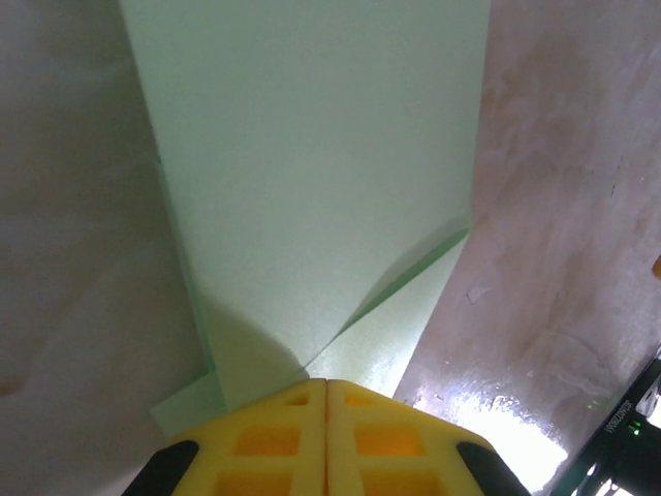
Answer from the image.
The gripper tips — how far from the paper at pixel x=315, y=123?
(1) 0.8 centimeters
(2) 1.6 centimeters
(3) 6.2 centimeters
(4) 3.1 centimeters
(3)
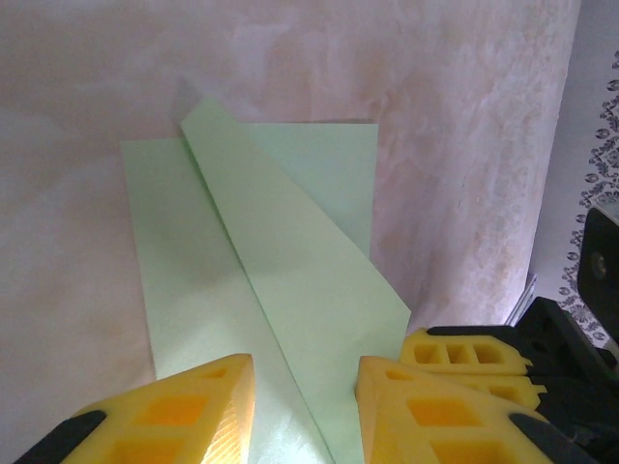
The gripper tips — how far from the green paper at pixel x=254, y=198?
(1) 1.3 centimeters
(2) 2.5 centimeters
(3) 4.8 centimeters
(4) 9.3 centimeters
(3)
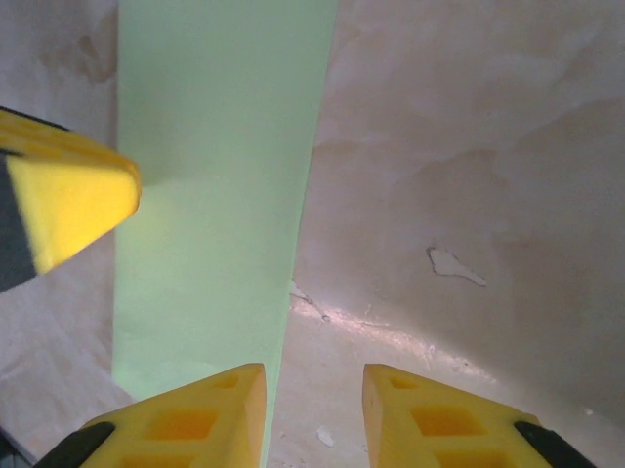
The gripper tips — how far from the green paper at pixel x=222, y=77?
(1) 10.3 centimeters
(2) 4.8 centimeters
(1)
